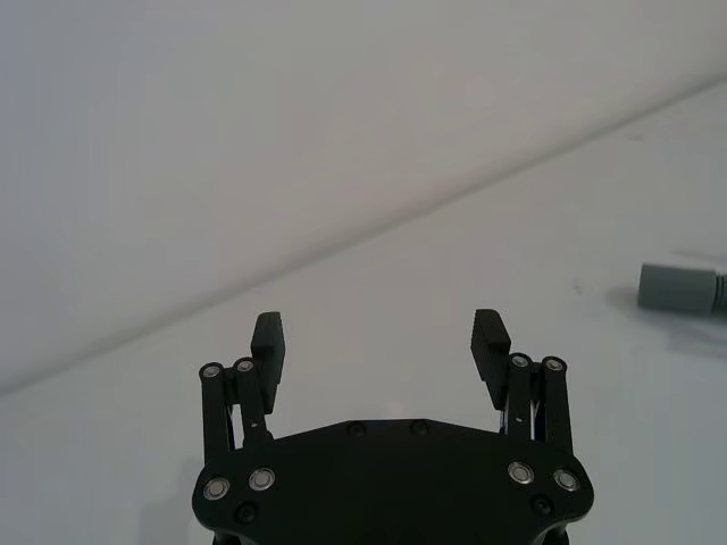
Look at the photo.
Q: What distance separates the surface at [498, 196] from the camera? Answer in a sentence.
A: The surface at [498, 196] sits 42.6 centimeters from the camera.
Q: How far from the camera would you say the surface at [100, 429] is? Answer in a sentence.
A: The camera sees the surface at [100, 429] at a depth of 29.7 centimeters.
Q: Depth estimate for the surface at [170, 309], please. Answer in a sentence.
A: In camera coordinates, the surface at [170, 309] has a depth of 38.2 centimeters.
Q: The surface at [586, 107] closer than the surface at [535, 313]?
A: no
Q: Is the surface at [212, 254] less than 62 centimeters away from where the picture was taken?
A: yes
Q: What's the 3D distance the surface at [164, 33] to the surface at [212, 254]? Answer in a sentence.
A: Measured point to point, the surface at [164, 33] and the surface at [212, 254] are 16.6 centimeters apart.
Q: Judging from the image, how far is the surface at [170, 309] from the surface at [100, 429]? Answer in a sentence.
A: In the real scene, the surface at [170, 309] and the surface at [100, 429] are separated by 11.4 centimeters, point to point.
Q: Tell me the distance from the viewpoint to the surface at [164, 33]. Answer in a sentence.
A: The surface at [164, 33] lies at roughly 28.0 centimeters from the camera.
